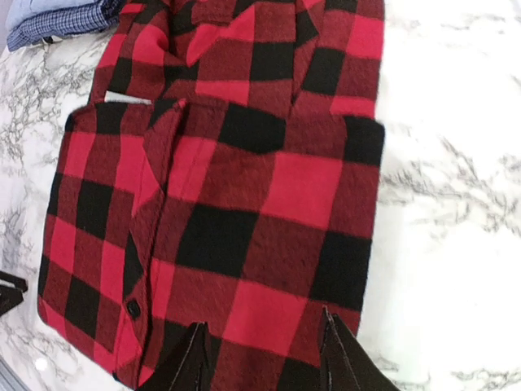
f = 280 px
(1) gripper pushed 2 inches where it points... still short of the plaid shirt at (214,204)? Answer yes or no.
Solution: yes
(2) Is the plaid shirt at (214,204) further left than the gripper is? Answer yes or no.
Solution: yes
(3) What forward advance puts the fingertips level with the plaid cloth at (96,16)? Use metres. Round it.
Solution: ~0.24 metres
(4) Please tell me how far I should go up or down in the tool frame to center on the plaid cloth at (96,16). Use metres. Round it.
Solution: 0.16 metres up
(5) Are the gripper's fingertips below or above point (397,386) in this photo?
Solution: above
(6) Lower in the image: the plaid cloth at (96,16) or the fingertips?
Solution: the fingertips
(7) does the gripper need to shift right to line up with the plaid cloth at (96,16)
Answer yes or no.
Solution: no
